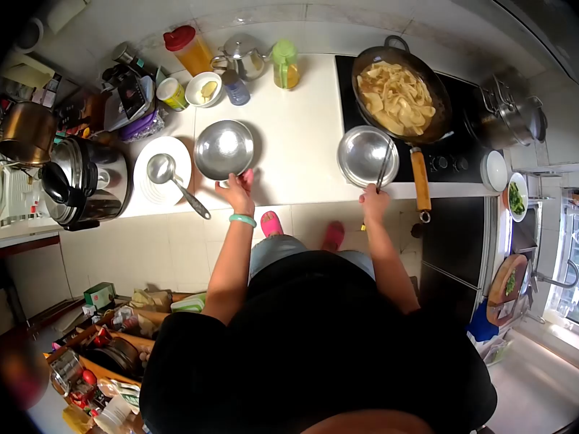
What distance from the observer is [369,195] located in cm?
51.0

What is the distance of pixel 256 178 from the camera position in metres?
0.631

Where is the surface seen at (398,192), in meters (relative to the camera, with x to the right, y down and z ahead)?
(0.339, -0.076, 0.631)

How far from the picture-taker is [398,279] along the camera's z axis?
1.280 feet

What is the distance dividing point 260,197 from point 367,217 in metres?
0.304

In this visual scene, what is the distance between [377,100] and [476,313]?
3.654 feet

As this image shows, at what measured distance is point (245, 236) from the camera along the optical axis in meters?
0.481

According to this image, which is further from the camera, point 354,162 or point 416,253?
point 416,253

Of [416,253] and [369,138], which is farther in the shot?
[416,253]

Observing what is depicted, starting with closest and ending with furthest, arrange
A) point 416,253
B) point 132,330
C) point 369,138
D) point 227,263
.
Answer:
point 227,263
point 369,138
point 132,330
point 416,253

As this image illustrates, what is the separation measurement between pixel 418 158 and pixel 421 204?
0.114 metres

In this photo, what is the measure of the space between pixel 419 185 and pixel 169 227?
1471 mm

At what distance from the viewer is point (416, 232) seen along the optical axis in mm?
1453

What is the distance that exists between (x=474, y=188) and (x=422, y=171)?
67.4 cm

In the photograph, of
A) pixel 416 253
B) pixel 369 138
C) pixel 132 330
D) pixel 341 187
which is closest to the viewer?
pixel 369 138

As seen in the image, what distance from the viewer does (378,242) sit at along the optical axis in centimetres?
45.0

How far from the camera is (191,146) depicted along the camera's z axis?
551 mm

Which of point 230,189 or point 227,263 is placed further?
point 230,189

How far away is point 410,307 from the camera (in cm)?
35.7

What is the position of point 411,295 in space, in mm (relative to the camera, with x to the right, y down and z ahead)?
(241, 158, 375)

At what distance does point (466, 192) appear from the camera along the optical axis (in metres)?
0.821

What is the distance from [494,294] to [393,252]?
28.69 inches

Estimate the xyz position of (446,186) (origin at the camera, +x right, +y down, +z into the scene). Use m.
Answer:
(0.810, -0.161, 0.932)
